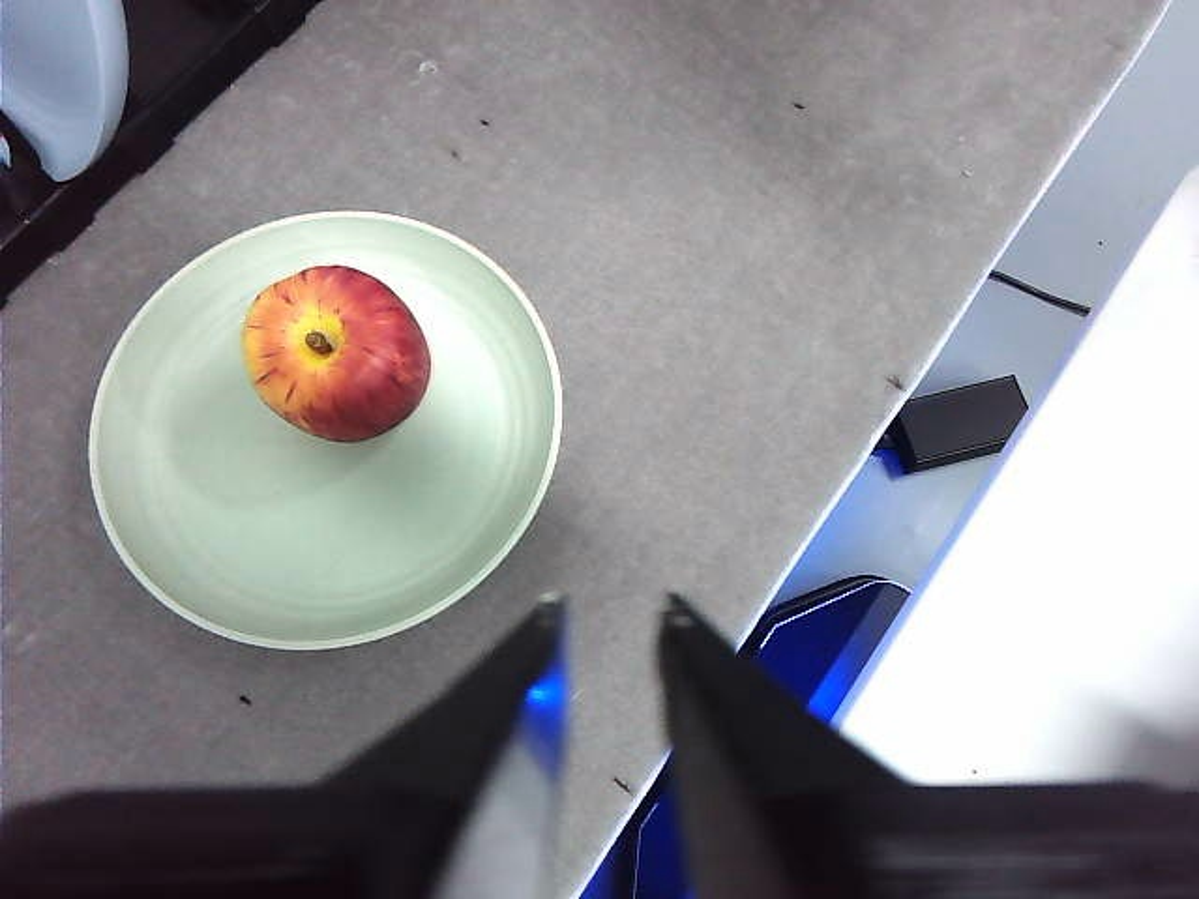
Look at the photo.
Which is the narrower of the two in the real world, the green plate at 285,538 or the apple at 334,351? The apple
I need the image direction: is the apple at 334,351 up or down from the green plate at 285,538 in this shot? Up
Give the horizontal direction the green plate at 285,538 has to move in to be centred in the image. Right
